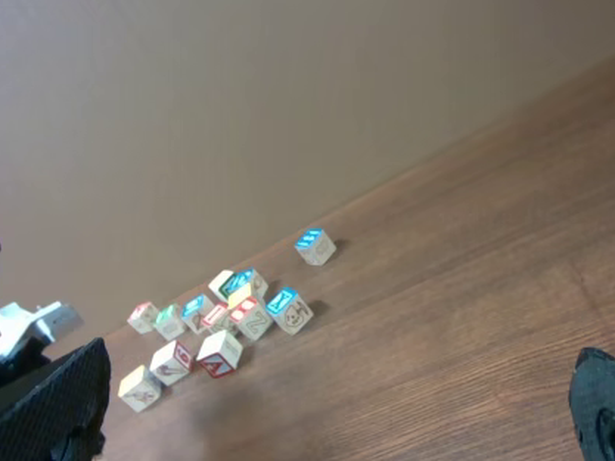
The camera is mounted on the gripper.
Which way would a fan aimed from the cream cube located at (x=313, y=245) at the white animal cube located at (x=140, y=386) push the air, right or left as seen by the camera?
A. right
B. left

B

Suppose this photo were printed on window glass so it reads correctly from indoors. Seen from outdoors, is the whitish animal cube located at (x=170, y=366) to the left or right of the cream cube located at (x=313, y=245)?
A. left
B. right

B

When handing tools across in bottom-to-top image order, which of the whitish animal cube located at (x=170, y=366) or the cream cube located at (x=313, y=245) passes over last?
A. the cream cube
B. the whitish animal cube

A

